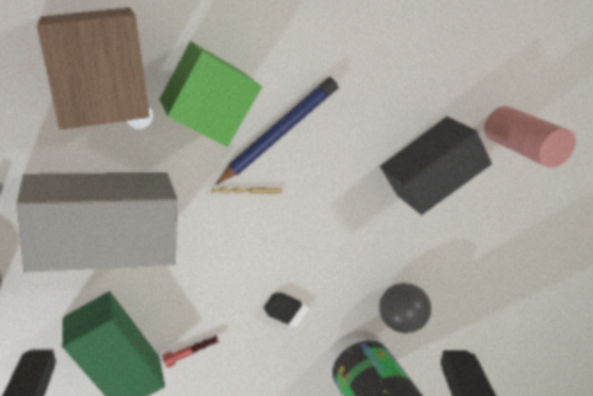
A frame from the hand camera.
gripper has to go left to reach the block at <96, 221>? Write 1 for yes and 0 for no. 1
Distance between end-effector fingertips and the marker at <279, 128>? 0.302 meters
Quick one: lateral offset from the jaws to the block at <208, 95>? left: 0.021 meters
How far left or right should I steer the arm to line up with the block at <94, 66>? left: 0.085 meters
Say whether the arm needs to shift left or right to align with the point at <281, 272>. right
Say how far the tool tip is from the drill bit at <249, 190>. 0.312 meters
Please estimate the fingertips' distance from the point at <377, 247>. 0.380 meters
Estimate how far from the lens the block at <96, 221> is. 0.364 meters
